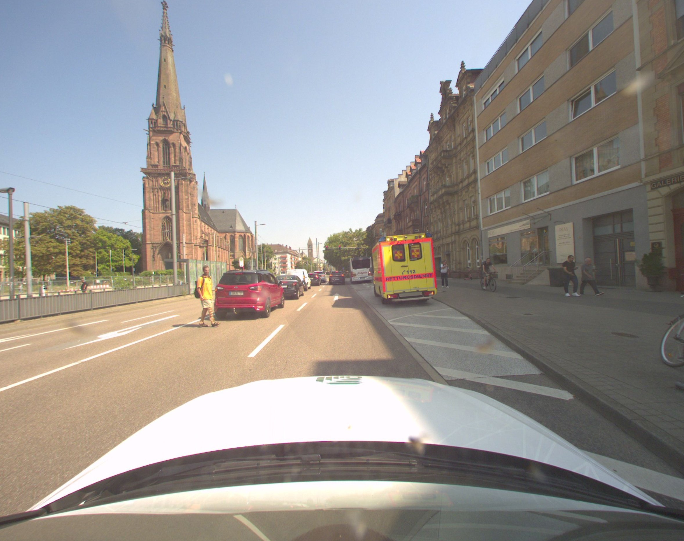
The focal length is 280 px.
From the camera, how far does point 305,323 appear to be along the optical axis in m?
8.12

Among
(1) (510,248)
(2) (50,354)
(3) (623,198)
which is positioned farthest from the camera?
(1) (510,248)

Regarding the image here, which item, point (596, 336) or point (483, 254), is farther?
point (483, 254)

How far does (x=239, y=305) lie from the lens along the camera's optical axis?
872 centimetres

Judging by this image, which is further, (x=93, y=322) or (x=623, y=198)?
(x=623, y=198)

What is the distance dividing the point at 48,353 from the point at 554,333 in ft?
32.9

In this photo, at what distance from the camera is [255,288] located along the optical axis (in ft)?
29.6

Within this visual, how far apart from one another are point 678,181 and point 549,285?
6.91 metres

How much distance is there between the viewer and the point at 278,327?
763 cm

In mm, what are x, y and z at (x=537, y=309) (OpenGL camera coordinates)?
(5597, -1112, -8251)

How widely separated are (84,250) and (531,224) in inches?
3335

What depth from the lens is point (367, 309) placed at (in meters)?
10.7

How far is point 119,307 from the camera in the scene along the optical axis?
14030 mm

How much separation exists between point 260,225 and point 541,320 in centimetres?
3748

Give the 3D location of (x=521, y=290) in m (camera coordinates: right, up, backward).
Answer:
(9.03, -1.01, -14.50)

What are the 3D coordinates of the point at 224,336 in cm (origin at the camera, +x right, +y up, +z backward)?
(-280, -155, -666)

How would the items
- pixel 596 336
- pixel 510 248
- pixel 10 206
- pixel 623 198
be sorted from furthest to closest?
pixel 510 248, pixel 623 198, pixel 10 206, pixel 596 336

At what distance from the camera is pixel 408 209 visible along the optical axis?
51215 millimetres

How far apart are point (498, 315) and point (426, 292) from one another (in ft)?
12.7

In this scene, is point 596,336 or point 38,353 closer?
point 596,336

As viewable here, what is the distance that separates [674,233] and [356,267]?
24070 millimetres

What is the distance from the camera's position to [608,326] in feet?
19.4

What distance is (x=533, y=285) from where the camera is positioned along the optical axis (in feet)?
53.9
